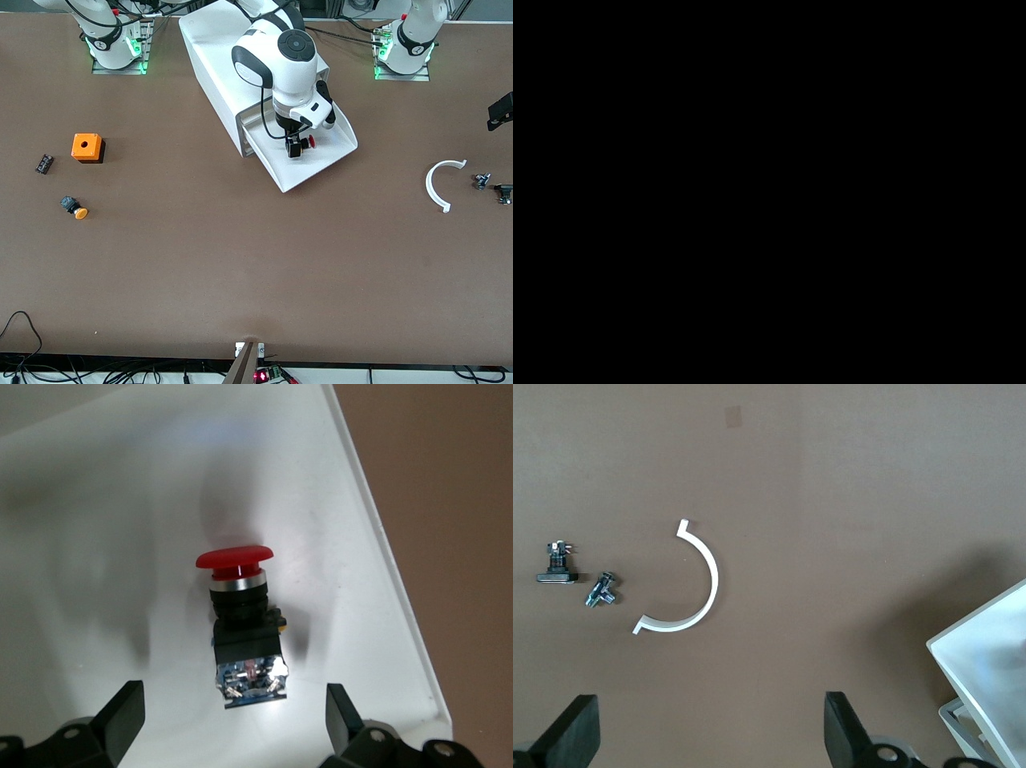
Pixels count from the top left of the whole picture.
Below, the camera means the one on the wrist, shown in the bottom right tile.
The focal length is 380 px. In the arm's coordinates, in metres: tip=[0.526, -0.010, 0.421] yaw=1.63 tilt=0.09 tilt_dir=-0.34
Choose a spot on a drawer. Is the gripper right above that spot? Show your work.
Drawer: at (1002, 662)
Going straight down, the gripper lands at: (740, 551)
Error right in the image: about 0.311 m
Error up in the image: about -0.114 m
Image right, in the arm's axes = (cos(yaw), sin(yaw)) = (cos(1.63), sin(1.63)) = (-0.059, 0.998)
Image up, in the arm's axes = (-sin(yaw), cos(yaw)) = (-0.998, -0.059)
Move = error right * image right + error up * image up = 0.311 * (-0.059, 0.998) + (-0.114) * (-0.998, -0.059) = (0.095, 0.317) m
Goal = tip + move = (0.526, -0.010) + (0.095, 0.317) = (0.621, 0.307) m
Length of the move = sqrt(0.095^2 + 0.317^2) = 0.331 m
Lined up (within 0.02 m)? 0.331 >= 0.02, so no
